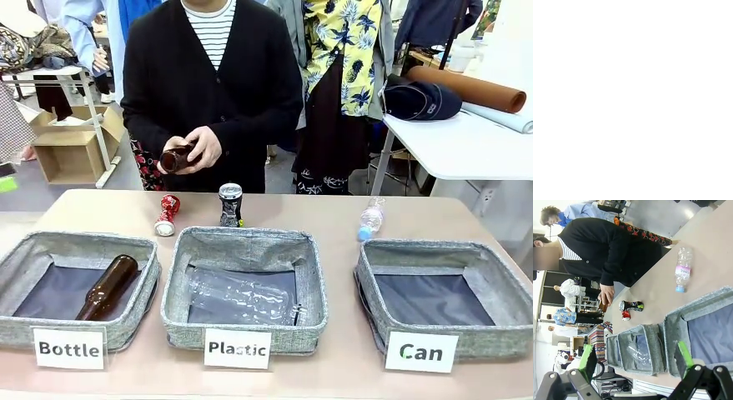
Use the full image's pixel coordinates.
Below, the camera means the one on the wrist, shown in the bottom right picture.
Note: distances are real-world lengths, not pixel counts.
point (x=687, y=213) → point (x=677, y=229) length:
0.9 feet.
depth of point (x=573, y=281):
14.0 feet.
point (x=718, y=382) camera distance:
0.3 feet.
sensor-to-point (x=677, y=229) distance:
5.8 feet.
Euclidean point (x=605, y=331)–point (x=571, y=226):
5.9 feet.
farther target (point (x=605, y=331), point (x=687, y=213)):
Point (x=605, y=331).
